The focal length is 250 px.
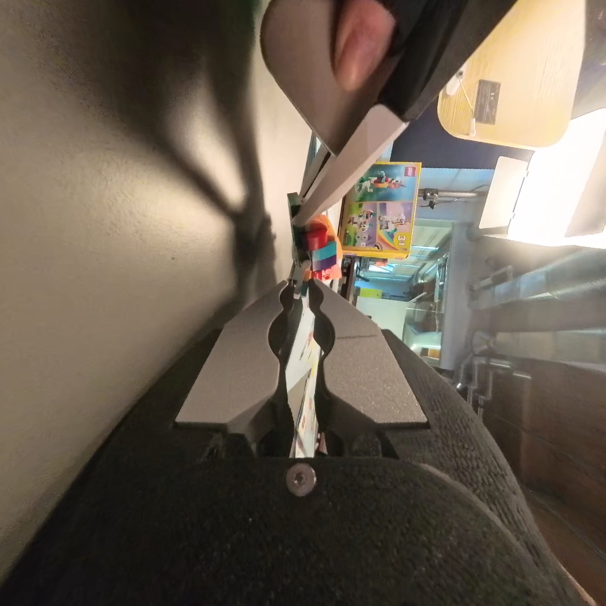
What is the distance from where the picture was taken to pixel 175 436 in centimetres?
6.2

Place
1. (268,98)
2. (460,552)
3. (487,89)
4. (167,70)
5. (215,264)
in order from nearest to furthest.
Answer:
(460,552) → (167,70) → (215,264) → (268,98) → (487,89)

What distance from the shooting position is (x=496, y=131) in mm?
445

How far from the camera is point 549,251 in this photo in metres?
3.37

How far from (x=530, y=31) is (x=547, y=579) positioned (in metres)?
0.72

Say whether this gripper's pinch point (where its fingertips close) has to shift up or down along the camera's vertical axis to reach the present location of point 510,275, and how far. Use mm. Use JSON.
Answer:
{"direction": "up", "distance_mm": 406}

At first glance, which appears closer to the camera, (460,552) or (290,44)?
(460,552)

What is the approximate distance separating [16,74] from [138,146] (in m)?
0.02

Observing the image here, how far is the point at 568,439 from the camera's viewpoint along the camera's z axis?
283.9cm

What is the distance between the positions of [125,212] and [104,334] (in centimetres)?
3.0

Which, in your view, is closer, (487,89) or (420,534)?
(420,534)

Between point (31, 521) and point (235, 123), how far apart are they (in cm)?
13.0

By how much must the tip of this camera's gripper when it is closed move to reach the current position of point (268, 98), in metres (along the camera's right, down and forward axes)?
(-0.017, -0.089, -0.025)

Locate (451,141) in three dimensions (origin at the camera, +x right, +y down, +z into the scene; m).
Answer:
(1.061, -1.156, 1.821)

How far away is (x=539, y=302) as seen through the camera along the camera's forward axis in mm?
3349

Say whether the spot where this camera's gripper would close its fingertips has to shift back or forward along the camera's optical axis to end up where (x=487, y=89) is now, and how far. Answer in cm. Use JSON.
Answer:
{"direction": "forward", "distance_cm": 28.1}

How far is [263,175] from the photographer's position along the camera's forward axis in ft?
0.44

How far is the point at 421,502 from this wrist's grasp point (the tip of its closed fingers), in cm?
12.0

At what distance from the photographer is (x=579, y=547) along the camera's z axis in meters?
2.27

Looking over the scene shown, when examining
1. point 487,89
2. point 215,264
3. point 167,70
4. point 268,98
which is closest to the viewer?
point 167,70

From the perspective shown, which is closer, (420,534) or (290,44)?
(420,534)

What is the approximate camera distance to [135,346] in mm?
70

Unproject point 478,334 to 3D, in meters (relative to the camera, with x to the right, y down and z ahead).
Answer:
(2.966, 0.530, 4.294)

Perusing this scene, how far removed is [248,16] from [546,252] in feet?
15.35

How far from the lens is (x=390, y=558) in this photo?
0.134 ft

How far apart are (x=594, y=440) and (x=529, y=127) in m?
3.70

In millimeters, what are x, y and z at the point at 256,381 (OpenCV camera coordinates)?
(-14, 23, 75)
